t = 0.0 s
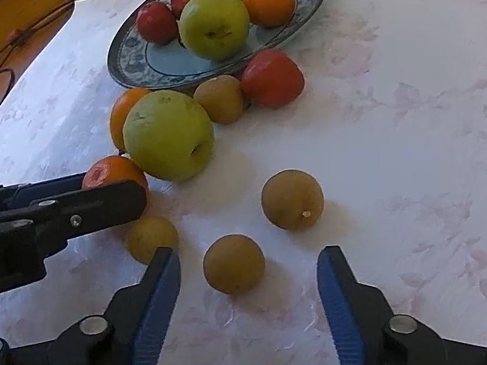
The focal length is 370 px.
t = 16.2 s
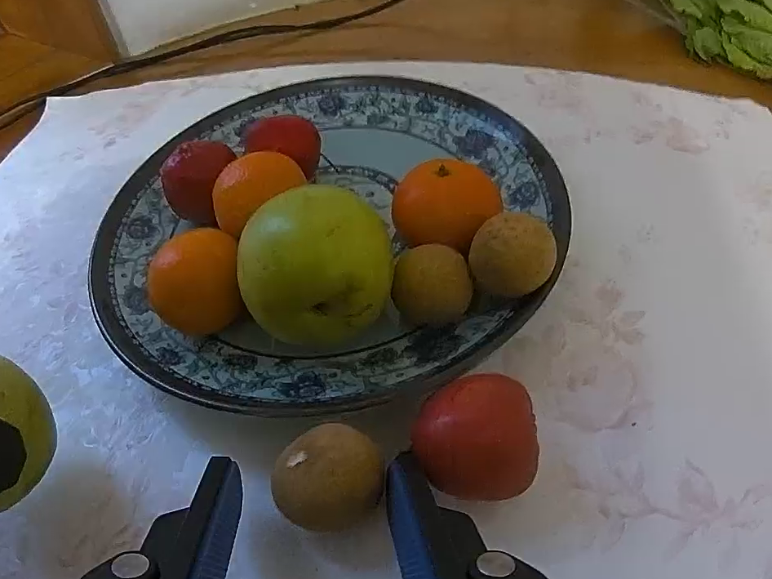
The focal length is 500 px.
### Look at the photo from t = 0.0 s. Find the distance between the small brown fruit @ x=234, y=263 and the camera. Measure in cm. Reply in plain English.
The distance from the camera to the small brown fruit @ x=234, y=263 comes out to 13.4 cm.

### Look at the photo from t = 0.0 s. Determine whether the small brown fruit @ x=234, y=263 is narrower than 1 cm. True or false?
False.

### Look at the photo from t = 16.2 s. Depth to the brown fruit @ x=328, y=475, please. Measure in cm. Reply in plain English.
The depth of the brown fruit @ x=328, y=475 is 11.1 cm.

